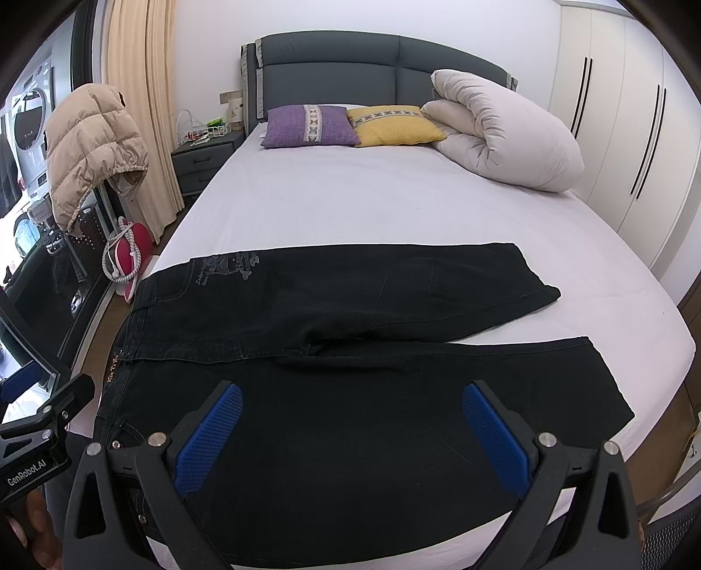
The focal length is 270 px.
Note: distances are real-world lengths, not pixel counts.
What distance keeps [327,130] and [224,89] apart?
1.481 m

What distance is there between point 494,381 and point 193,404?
0.395 metres

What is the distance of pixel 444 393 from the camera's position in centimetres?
31.1

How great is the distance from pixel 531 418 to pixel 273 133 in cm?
142.7

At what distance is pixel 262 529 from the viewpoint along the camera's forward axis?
0.622 ft

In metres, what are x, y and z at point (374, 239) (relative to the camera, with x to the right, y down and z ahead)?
(0.045, -0.134, 0.543)

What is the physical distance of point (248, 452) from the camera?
0.248 m

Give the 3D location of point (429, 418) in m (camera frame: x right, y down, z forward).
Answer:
(0.089, 0.132, 0.288)

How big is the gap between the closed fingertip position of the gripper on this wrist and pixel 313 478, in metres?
0.184

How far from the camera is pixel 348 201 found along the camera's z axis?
0.658m

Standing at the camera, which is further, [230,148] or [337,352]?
[230,148]

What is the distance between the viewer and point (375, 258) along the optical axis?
46.6 cm

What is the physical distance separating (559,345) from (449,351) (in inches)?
9.47

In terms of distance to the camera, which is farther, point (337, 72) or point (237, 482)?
point (337, 72)

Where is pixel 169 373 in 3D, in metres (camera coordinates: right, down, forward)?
(-0.243, 0.091, 0.291)

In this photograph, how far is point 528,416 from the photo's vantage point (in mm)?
293

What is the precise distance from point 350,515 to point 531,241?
2.469ft

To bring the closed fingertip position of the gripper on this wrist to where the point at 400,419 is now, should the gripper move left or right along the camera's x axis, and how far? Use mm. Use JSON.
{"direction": "right", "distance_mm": 53}

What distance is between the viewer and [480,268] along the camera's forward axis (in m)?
0.484

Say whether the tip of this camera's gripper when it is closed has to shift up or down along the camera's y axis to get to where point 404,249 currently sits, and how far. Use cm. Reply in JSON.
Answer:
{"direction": "up", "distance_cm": 14.0}

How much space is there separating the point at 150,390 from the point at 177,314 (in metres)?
0.128

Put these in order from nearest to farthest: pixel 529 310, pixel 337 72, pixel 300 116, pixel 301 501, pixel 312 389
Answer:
pixel 301 501 → pixel 312 389 → pixel 529 310 → pixel 300 116 → pixel 337 72

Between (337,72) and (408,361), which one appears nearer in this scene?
(408,361)

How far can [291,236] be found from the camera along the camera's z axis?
0.534 meters

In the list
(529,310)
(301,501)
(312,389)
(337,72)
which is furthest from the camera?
(337,72)

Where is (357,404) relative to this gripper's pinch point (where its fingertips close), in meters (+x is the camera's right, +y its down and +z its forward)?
(0.005, 0.078, 0.166)

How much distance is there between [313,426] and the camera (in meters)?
0.274
